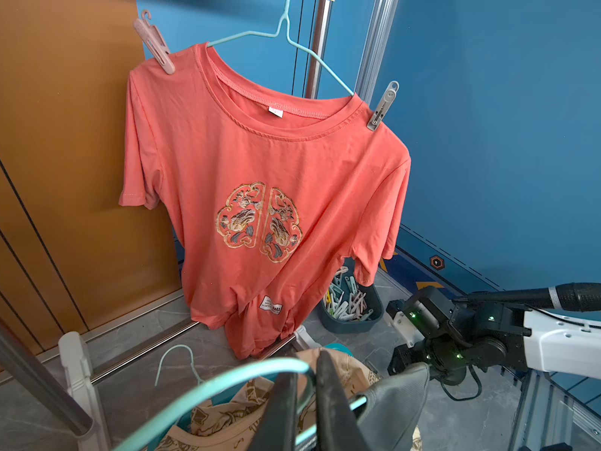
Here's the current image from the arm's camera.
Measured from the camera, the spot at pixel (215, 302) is 53.6 cm away.
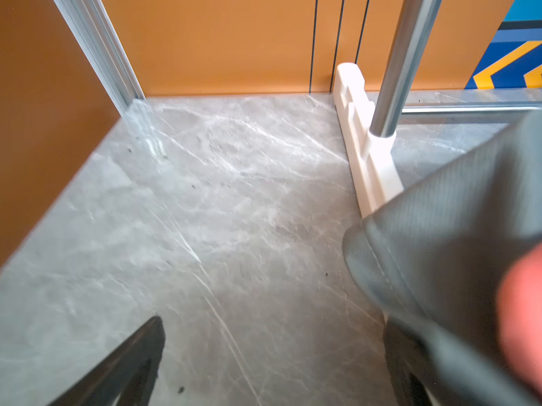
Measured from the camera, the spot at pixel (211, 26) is 35.4 cm away.
